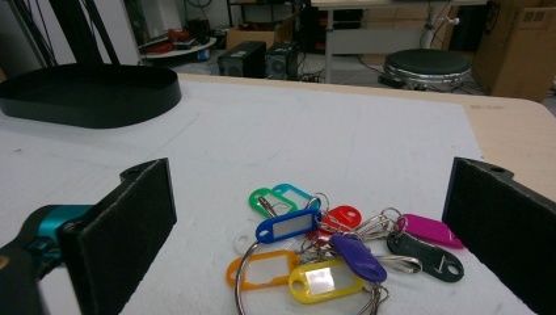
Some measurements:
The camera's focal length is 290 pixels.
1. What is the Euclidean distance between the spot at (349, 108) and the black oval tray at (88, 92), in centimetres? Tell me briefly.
It's about 42.5 centimeters.
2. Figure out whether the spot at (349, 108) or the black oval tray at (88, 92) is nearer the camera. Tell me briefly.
The closer one is the spot at (349, 108).
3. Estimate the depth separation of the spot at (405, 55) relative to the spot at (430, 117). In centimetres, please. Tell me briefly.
Just about 85.4 centimeters.
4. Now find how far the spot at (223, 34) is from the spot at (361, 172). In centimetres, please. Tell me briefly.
About 311.6 centimeters, straight-line.
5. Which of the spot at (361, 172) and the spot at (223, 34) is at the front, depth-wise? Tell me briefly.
Closer: the spot at (361, 172)
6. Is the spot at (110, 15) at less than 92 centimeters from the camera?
No
